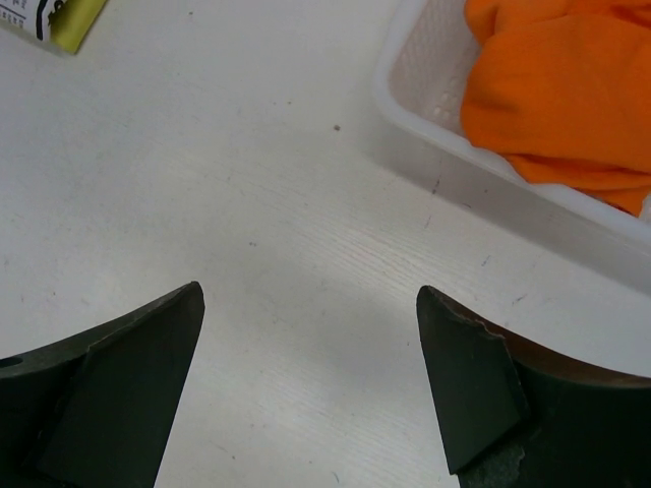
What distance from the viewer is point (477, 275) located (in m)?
0.363

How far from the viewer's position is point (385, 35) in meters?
0.398

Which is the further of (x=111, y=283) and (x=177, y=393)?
(x=111, y=283)

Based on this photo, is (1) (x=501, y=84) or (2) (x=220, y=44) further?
(2) (x=220, y=44)

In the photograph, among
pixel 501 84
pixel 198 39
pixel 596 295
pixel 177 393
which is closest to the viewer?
pixel 177 393

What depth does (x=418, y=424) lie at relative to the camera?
1.167 ft

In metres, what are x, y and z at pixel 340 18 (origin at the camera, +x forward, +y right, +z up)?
(0.405, 0.015, 0.237)

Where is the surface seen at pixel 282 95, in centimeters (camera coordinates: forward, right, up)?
(40.3, -4.4, 15.8)

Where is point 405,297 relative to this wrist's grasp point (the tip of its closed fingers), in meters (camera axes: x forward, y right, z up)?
(0.219, 0.080, -0.027)

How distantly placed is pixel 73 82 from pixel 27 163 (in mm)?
101

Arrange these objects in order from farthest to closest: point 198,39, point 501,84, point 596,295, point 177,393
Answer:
point 198,39, point 596,295, point 501,84, point 177,393

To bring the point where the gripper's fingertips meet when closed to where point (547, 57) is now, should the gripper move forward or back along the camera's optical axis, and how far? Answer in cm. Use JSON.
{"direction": "forward", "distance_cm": 10.7}

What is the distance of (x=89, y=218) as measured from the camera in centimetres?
41.5

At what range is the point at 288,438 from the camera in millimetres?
368

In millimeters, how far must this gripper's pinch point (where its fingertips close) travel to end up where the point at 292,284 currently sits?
235

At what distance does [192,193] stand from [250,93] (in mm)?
119

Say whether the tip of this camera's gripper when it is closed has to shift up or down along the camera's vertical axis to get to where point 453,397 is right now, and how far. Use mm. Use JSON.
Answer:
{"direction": "down", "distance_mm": 24}

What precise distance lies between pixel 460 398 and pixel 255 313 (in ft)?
0.982

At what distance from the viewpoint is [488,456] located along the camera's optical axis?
0.280ft

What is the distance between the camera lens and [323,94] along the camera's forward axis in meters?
0.398

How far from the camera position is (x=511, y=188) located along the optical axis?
0.367 m

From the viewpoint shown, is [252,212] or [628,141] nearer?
[628,141]

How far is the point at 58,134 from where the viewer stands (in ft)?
1.408

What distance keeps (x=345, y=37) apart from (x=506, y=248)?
26.3 centimetres

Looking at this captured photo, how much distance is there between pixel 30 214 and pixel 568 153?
1.653 ft

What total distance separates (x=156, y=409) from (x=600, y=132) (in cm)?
30.2

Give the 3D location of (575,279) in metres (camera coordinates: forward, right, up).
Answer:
(0.353, 0.223, -0.026)
